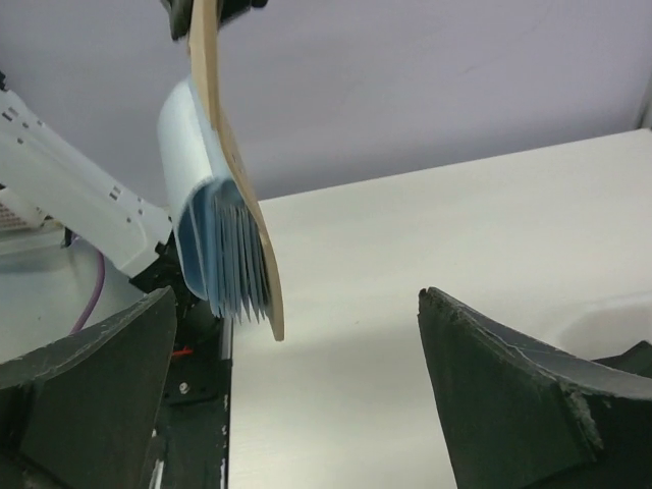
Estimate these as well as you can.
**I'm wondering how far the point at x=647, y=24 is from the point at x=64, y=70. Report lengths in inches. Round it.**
~34 in

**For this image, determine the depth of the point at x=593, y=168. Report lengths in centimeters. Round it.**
~70 cm

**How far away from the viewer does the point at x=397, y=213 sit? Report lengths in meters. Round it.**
~0.67 m

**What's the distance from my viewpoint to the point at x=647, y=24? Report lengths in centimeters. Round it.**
~69 cm

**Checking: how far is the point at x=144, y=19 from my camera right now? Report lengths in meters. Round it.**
~0.59 m

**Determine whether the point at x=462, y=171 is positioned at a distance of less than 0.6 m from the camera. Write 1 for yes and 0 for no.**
0

